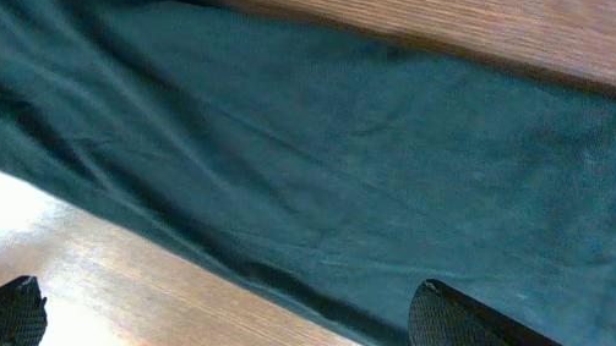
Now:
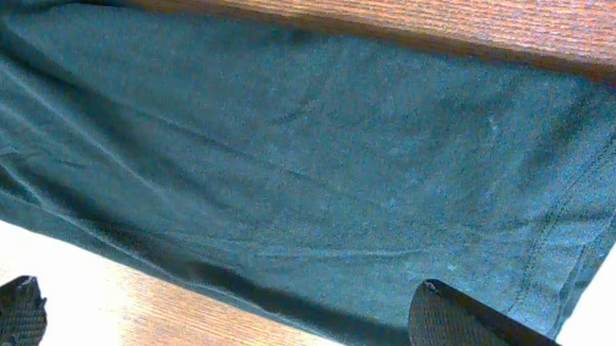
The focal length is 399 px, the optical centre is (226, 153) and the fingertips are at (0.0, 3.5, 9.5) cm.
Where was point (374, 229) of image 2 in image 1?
[444, 249]
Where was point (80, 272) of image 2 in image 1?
[135, 260]
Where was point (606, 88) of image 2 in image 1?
out of view
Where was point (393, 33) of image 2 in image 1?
[490, 59]
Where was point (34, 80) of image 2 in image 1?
[121, 70]
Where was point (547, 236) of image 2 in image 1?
out of view
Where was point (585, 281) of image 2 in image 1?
out of view
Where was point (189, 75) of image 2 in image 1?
[277, 80]
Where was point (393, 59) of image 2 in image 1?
[489, 84]
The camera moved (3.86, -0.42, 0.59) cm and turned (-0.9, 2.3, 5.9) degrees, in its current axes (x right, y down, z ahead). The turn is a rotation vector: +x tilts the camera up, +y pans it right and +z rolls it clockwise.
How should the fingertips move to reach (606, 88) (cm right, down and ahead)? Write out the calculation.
Match in image 1: out of view, so can't triangulate
Depth by eye: about 18.8 cm
Right of the camera: about 18.1 cm
Down from the camera: about -3.1 cm
From the fingertips = (right, down, depth) - fingertips = (18.1, -3.1, 18.8) - (0.0, 3.5, 9.5) = (18.1, -6.6, 9.3) cm
Between the fingers? no
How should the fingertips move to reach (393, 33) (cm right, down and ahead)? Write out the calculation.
Match in image 1: (490, 59)
Lens distortion: small
Without the rotation = (490, 59) rotated by (0.9, -2.3, -5.9) degrees = (458, 29)
Parallax in x = 458 - 393 = 65 px
Pixels from centre = 458 - 226 = 232 px
Depth = (focal length * move right - pixels from centre * move ahead) / parallax = (399 * 3.86 - 232 * 0.59) / 65 = (1540.14 - 136.88) / 65 = 1403.26 / 65 = 21.6 cm
Right of the camera = (x - centre x) * depth / focal length = (393 - 226) * 21.6 / 399 = 9.0 cm
Down from the camera = (y - centre y) * depth / focal length = (33 - 153) * 21.6 / 399 = -6.5 cm
From the fingertips = (right, down, depth) - fingertips = (9.0, -6.5, 21.6) - (0.0, 3.5, 9.5) = (9.0, -10.0, 12.1) cm
Between the fingers? no
